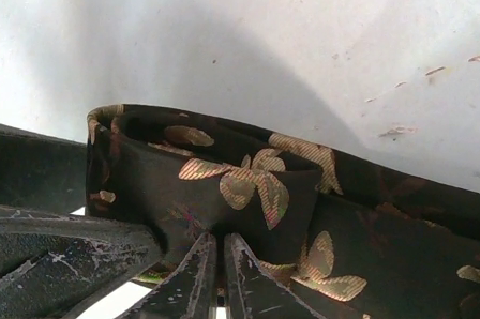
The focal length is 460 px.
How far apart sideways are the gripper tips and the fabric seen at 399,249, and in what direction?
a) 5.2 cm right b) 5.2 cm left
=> a)
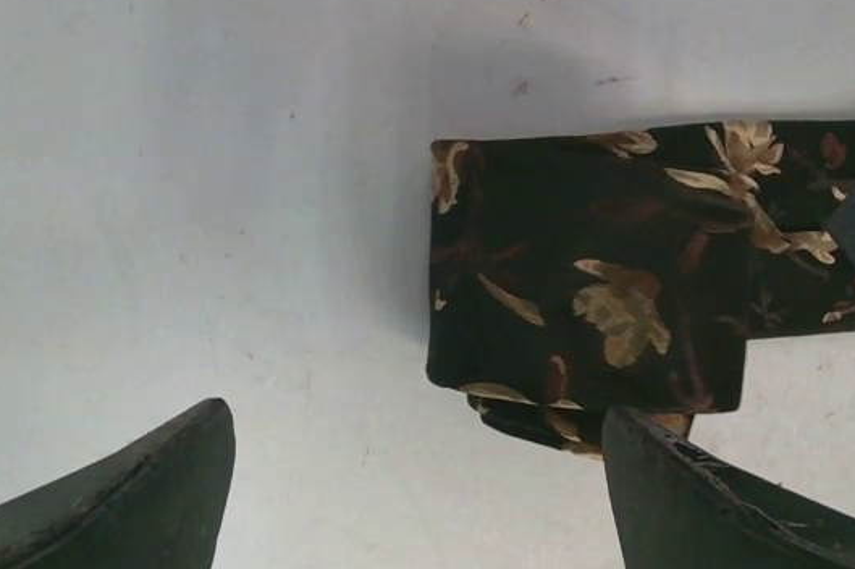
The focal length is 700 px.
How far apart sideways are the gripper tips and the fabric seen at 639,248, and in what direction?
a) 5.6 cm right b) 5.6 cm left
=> a)
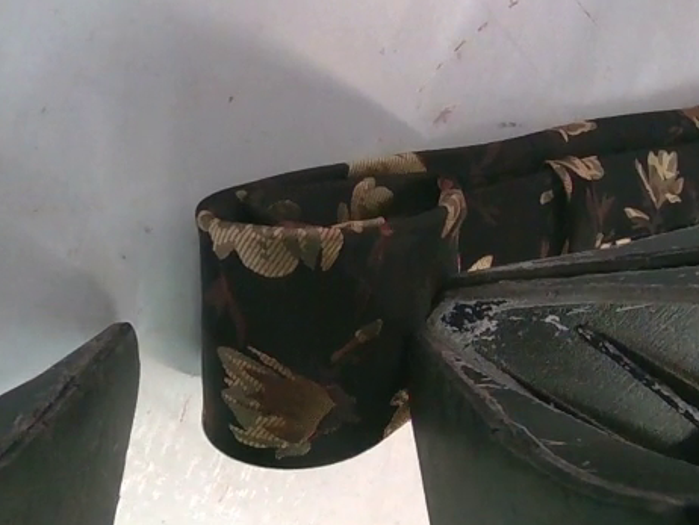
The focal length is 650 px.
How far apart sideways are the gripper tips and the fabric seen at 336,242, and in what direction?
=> 1.4 cm right
